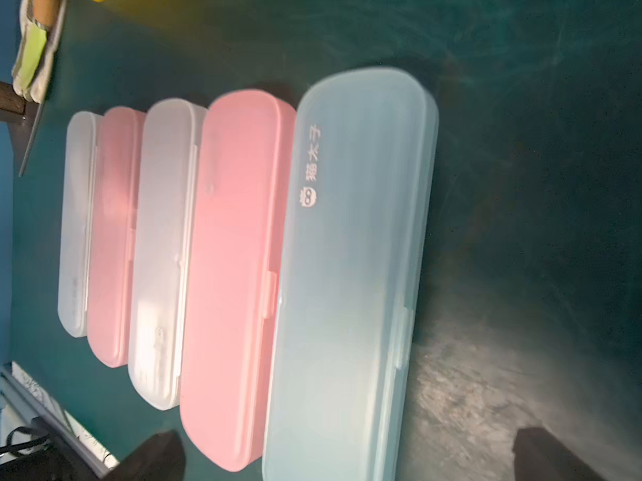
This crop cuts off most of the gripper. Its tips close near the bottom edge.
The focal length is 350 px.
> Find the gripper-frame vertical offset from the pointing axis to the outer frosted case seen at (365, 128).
up: 63 mm
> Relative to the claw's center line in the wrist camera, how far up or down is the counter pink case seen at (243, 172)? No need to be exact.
up: 35 mm
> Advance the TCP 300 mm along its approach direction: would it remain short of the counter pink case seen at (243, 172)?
no
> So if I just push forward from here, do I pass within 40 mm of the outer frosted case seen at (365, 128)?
no
